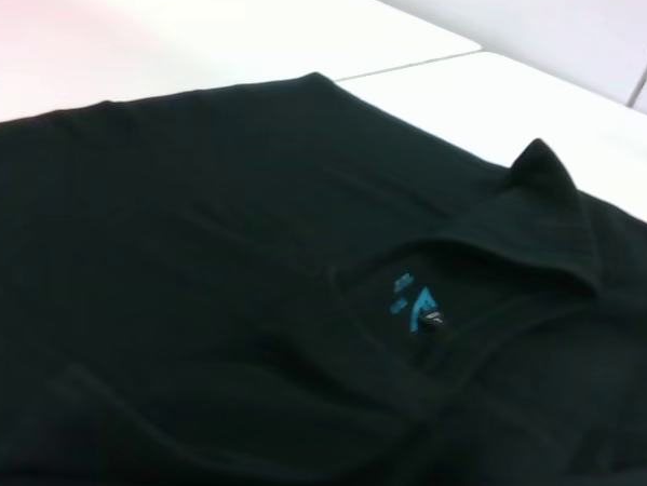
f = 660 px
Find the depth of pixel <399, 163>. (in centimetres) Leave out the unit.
51.0
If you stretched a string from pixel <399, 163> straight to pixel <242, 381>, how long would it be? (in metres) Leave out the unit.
0.280
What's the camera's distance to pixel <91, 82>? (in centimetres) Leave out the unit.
49.7
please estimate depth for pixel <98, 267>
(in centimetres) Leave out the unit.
31.5
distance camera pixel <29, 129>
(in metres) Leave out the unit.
0.411
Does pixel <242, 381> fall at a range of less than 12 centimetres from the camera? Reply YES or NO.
NO.
